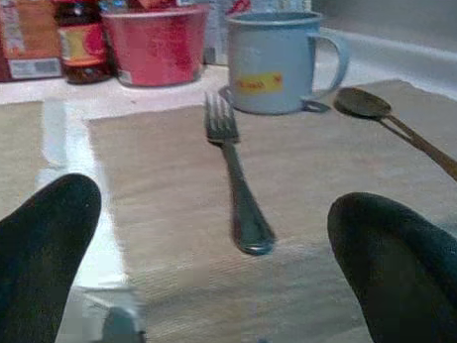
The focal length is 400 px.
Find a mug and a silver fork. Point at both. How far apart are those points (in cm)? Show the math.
Mug: at (271, 44), depth: about 32.8 cm
Silver fork: at (253, 235), depth: about 20.0 cm
Difference in the image plane: about 14.2 cm
Depth difference = 32.8 - 20.0 = 12.8 cm
Total distance = sqrt(difference in the image plane^2 + depth difference^2) = sqrt(14.2^2 + 12.8^2) = 19.1 cm
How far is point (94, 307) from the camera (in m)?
0.179
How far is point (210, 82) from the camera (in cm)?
47.9
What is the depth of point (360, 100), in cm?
35.9
